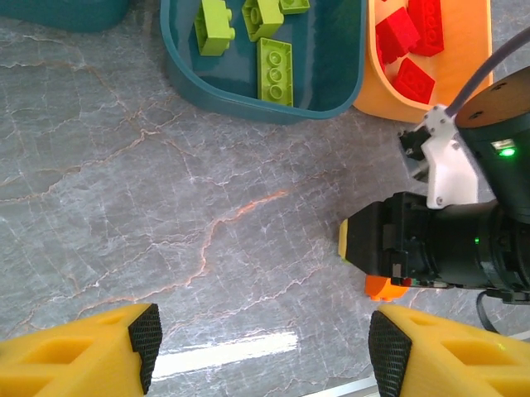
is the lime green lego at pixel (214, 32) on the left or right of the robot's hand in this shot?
Left
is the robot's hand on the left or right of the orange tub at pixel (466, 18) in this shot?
Left
